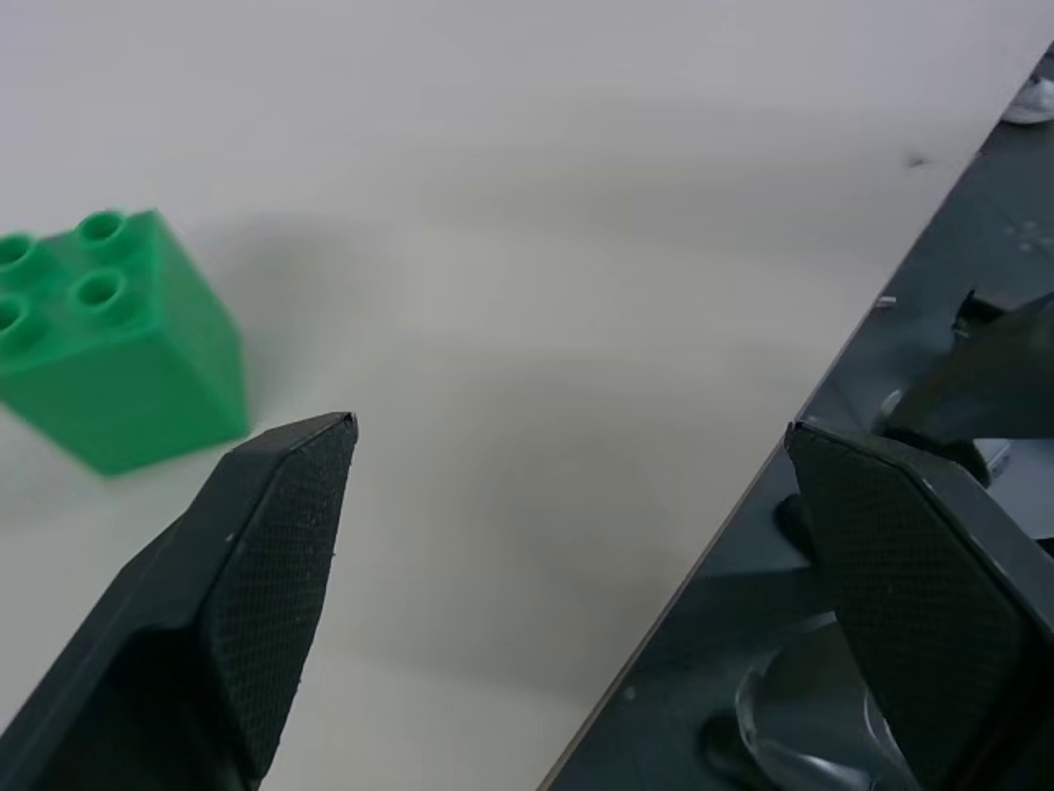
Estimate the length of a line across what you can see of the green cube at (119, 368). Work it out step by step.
Physical size: about 5.3 cm
Edges: (82, 219), (144, 465)
Size in pixels = sqrt((144 - 82)^2 + (465 - 219)^2) = 254 px
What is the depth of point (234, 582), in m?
0.061
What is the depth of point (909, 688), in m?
0.071
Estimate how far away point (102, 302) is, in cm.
12.1
